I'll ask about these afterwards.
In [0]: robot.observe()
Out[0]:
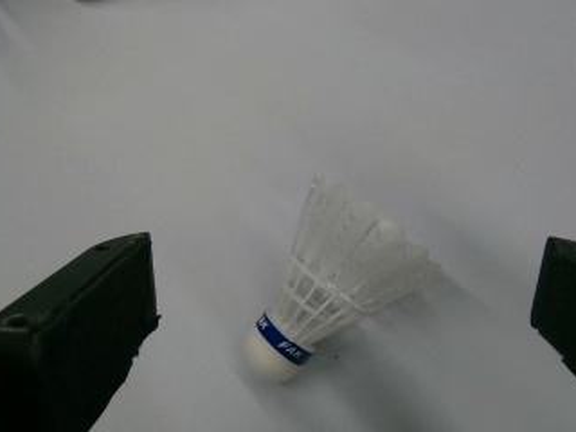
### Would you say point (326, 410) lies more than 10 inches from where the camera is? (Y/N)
N

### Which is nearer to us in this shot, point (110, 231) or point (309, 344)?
point (309, 344)

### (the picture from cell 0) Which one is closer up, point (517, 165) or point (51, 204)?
point (517, 165)

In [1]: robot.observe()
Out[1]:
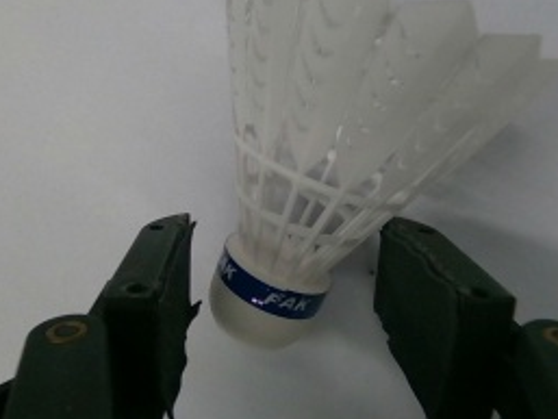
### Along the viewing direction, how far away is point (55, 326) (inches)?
2.6 inches

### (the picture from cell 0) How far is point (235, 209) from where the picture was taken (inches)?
8.1 inches

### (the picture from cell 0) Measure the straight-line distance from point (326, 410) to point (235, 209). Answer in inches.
4.2 inches

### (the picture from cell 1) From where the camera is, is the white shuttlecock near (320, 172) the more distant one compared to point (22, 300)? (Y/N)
N

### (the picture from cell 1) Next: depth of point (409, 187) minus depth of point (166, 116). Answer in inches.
-2.6 inches

